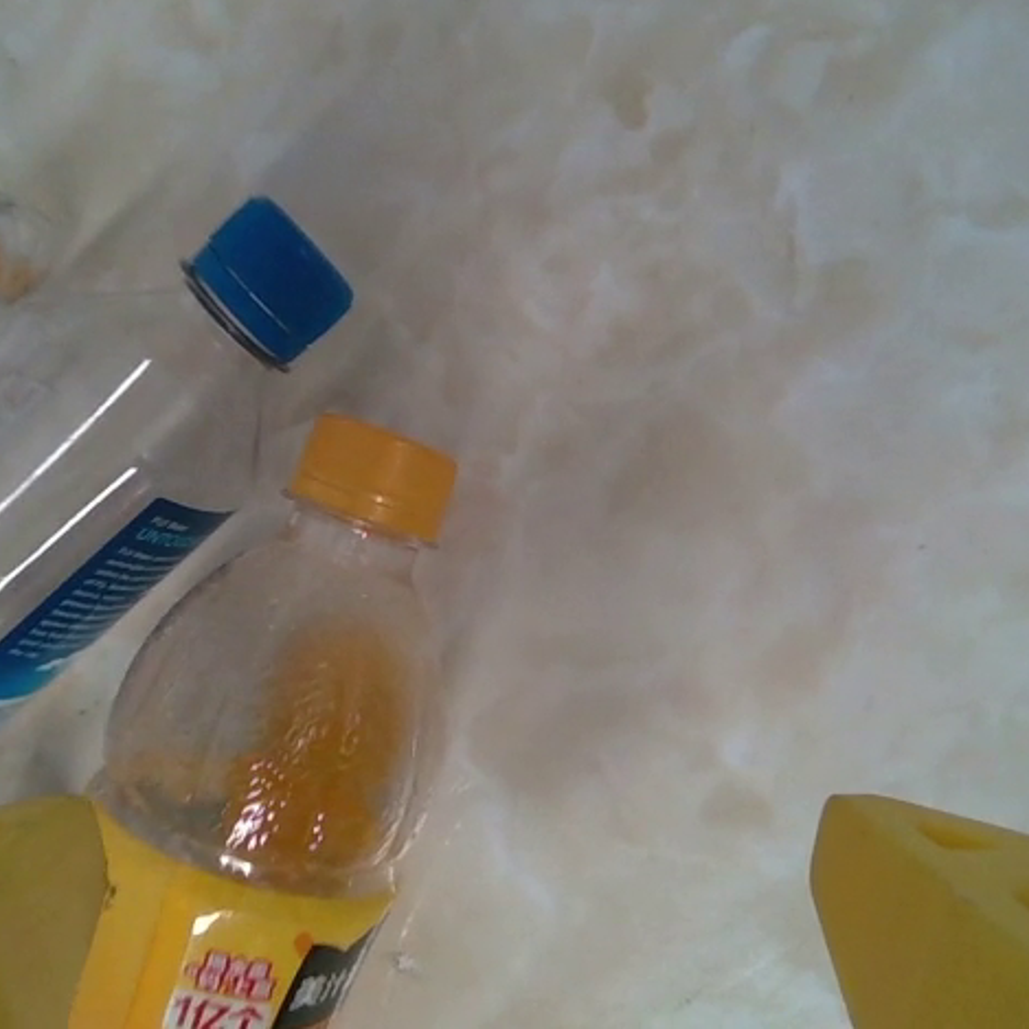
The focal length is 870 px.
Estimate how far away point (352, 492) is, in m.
0.158
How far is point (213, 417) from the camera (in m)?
0.180
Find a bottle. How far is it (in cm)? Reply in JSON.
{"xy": [251, 793], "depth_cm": 14.4}
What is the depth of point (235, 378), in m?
0.185
